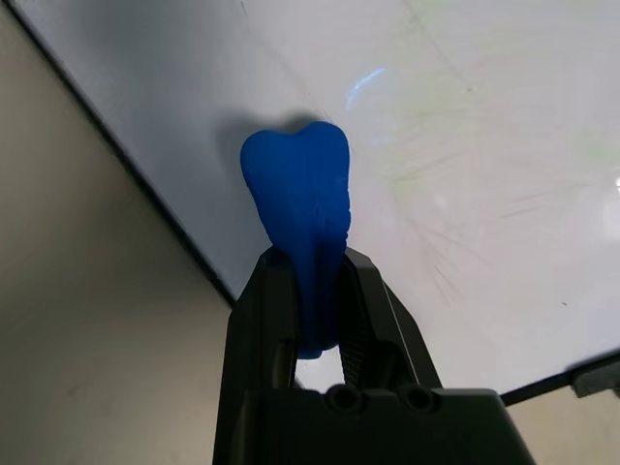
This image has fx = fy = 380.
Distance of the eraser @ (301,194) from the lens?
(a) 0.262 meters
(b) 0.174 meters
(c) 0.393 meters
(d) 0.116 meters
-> d
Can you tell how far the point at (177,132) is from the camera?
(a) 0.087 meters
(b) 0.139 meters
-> b
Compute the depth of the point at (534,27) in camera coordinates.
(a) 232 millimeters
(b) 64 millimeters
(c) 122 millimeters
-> c
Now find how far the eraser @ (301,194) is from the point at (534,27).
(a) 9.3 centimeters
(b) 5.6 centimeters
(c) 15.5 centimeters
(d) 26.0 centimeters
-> a
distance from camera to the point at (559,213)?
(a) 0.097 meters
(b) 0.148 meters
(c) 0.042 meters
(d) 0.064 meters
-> b
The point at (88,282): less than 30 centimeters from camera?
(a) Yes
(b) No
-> a
